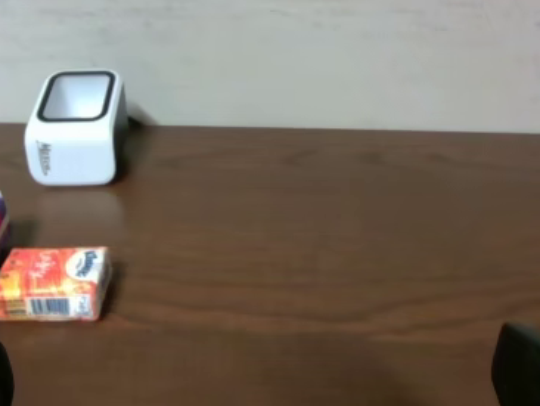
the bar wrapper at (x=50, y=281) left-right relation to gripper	left
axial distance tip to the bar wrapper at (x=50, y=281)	8 inches
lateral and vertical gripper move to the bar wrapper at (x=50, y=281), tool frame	5 inches left, 4 inches down
